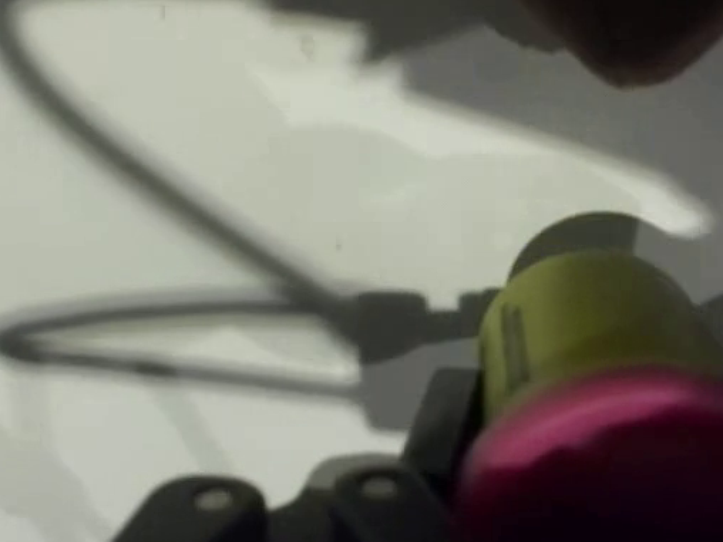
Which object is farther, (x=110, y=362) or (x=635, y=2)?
(x=110, y=362)

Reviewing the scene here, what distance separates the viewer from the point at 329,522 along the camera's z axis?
0.395 feet

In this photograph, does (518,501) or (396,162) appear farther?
(396,162)

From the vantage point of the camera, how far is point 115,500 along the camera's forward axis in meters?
0.256

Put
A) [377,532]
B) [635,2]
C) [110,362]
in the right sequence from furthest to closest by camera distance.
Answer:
[110,362] → [635,2] → [377,532]

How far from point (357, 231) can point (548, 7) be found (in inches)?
2.91

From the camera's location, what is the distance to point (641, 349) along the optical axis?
0.141m

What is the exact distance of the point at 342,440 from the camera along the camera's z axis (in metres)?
0.239

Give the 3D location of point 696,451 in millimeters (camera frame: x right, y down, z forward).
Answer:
(41, 22, 126)

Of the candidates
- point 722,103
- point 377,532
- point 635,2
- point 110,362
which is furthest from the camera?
point 110,362

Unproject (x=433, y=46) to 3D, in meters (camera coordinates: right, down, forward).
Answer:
(0.014, -0.042, 0.196)

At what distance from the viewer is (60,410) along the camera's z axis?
24.6 cm

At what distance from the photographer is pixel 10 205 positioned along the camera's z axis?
0.735 feet

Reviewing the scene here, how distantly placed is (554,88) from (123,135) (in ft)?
0.283

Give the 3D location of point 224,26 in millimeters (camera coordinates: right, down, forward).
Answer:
(-26, -47, 201)

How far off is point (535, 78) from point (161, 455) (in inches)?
4.90

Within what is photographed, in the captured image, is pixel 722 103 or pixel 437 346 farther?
pixel 437 346

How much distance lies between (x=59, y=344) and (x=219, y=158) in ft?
0.201

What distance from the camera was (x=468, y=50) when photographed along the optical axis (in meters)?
0.195

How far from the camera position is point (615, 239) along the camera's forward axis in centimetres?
20.9

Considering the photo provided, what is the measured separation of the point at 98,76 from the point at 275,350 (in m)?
0.068

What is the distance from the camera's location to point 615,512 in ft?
0.424

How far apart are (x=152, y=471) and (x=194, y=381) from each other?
0.029 m
